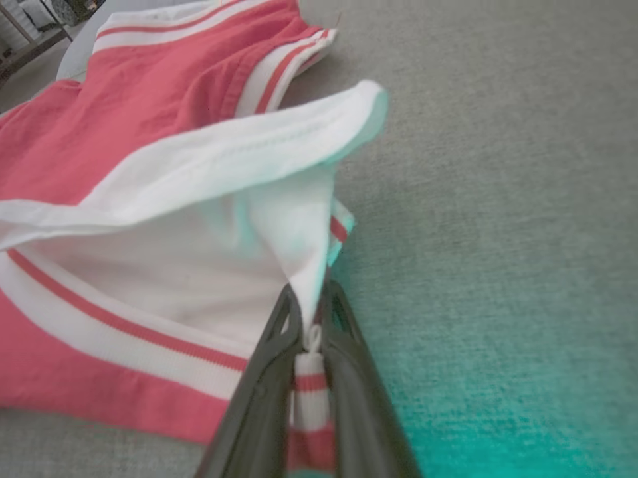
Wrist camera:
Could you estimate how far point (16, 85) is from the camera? From the lens, point (16, 85) is about 191.0 cm away.
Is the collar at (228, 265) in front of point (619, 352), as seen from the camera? no
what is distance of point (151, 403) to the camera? Looking through the camera, point (151, 403) is about 9.2 cm away.
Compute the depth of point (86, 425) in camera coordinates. The photo places point (86, 425) at a depth of 9.7 cm.
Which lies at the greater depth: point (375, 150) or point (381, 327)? Of the two, point (375, 150) and point (381, 327), the farther is point (375, 150).
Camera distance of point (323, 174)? From the lens, point (323, 174) is about 9.8 cm away.
